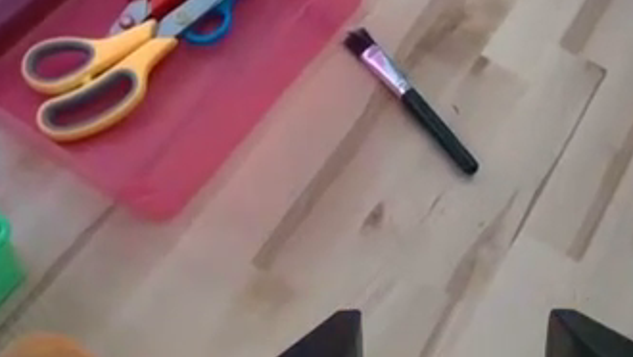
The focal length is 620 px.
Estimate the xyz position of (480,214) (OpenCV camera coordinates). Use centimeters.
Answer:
(10.7, 2.3, 39.4)

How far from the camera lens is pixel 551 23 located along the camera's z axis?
1.541ft

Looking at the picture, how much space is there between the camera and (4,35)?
1.473 feet

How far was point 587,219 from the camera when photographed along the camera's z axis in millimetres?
390

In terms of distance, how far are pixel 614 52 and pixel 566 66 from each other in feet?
0.142

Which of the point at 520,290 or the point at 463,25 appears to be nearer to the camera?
the point at 520,290

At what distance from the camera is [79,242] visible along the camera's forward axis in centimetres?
39.1

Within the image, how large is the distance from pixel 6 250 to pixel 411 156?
0.240 m

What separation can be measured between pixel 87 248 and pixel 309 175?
0.461ft

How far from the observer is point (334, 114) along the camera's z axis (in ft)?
1.418

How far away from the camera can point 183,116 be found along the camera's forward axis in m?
0.431

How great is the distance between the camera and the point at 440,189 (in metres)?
0.404

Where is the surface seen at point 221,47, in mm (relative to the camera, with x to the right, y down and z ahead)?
(-65, -91, 458)

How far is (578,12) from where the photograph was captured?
47.5cm

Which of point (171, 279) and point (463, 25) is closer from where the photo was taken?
point (171, 279)

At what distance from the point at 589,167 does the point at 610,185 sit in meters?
0.018

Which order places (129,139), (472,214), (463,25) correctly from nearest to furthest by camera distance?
1. (472,214)
2. (129,139)
3. (463,25)

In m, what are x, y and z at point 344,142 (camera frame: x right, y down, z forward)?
(0.020, -0.023, 0.421)

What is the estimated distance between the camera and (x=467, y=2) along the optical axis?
480 millimetres

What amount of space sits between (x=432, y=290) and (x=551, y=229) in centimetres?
9.1

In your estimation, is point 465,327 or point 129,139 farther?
point 129,139

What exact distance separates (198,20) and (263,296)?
20.0cm

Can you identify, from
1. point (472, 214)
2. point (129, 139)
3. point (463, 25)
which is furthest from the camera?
point (463, 25)
